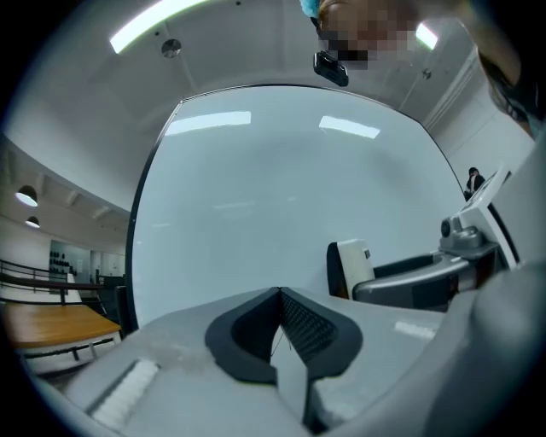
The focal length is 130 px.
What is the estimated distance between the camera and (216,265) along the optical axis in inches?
6.00

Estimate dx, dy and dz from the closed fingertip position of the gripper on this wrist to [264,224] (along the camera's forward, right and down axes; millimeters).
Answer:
(59, -21, -48)

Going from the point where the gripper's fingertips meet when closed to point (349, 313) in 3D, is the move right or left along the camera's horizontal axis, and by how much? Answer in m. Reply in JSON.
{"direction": "right", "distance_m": 0.033}

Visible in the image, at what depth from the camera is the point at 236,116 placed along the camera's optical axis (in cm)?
22.9

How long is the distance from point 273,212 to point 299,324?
13.1cm

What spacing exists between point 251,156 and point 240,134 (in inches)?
2.54

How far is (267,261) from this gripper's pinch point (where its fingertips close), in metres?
0.049

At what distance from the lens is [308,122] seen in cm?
22.8

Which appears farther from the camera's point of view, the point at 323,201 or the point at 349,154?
the point at 349,154

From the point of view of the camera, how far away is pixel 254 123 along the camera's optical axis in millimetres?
222

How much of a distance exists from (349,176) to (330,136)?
0.098 metres

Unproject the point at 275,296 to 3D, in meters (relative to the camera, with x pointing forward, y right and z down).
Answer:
(0.093, 0.001, 0.061)

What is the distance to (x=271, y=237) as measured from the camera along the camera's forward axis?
6.47 inches

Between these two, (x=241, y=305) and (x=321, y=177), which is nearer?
(x=241, y=305)

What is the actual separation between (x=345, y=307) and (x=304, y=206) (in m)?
0.134

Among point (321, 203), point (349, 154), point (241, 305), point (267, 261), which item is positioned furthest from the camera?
point (349, 154)

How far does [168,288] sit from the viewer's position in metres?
0.139

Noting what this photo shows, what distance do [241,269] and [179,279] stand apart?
0.297 ft

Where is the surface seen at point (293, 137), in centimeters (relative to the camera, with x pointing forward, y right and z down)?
(21.3, 3.4, -15.2)

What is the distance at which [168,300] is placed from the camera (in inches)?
5.27

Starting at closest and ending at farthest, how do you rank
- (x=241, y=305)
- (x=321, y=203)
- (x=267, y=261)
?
(x=241, y=305), (x=267, y=261), (x=321, y=203)

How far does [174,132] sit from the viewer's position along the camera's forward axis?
21.7 cm

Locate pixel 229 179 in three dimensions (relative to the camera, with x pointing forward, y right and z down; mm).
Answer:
(186, -69, -62)

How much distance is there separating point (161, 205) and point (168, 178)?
51mm

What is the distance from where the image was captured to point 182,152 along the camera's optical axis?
0.656ft

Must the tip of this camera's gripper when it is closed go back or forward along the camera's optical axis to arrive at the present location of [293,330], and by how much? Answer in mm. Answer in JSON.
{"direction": "back", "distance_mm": 30}
